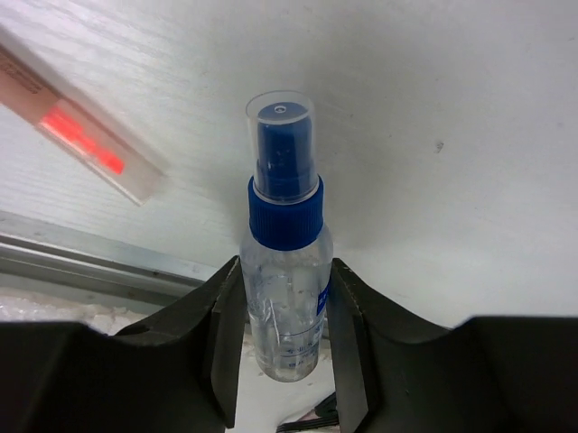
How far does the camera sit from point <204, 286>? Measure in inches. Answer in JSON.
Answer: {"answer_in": 4.2}
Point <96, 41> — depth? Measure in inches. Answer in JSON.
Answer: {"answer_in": 3.9}
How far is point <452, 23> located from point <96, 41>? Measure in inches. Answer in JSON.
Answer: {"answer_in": 4.0}
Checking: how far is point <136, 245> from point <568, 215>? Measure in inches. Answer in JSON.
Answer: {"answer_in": 7.4}
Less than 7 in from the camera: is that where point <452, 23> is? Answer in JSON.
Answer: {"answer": true}
